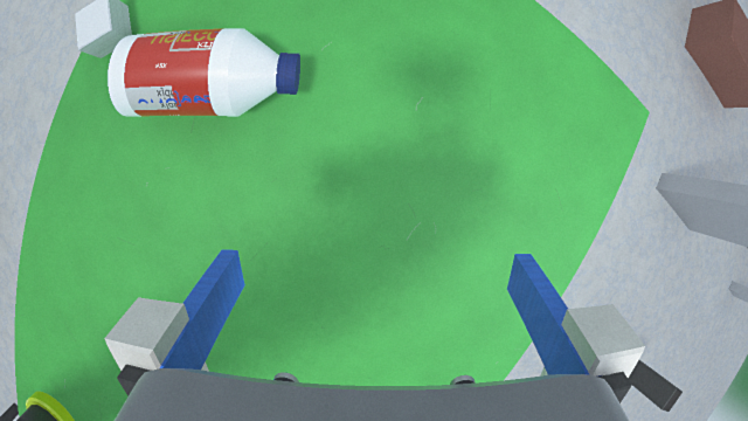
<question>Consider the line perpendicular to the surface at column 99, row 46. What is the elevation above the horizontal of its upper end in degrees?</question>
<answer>0</answer>
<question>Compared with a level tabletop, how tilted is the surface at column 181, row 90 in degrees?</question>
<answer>33</answer>
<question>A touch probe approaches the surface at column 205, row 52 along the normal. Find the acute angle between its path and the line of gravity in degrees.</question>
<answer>13</answer>
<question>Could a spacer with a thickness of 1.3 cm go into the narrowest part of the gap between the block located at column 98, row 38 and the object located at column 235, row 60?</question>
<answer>yes</answer>
